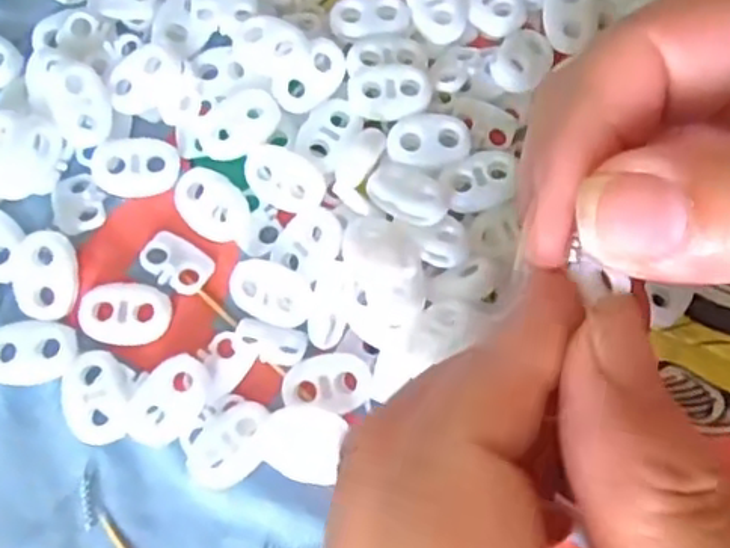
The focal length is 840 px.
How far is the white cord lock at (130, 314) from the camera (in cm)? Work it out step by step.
Opposite edges: (77, 313), (172, 313)
True span ≈ 2.4 cm
Span in the image = 172 - 77 = 95 px
Distance from the camera = focal length · true span / span in the image = 840 · 2.4 / 95 = 21.2 cm
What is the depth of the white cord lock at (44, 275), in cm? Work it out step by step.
Opposite edges: (44, 230), (44, 320)
True span ≈ 2.3 cm
Span in the image = 320 - 230 = 90 px
Distance from the camera = focal length · true span / span in the image = 840 · 2.3 / 90 = 21.5 cm
